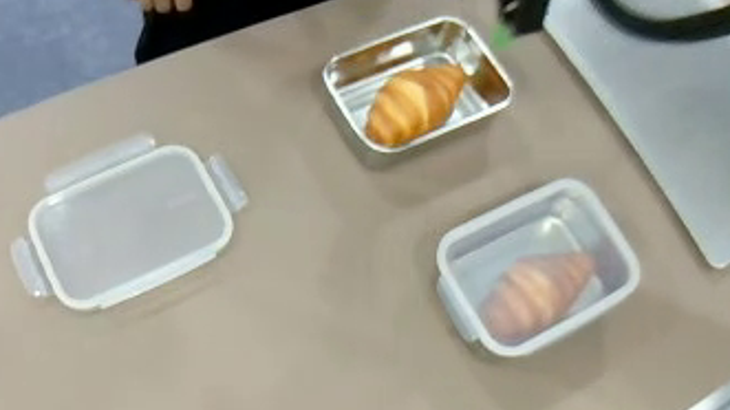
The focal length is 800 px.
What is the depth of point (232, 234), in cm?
78.4
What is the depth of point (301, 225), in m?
0.792
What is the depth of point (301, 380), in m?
0.731
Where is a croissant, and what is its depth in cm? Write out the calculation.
Pixel: (415, 102)
Edges: (400, 72), (429, 131)
Apparent span = sqrt((429 - 400)**2 + (131 - 72)**2) = 66 px
Real span ~ 6.9 cm
Depth = focal length * real span / apparent span = 800 * 6.9 / 66 = 83.6 cm
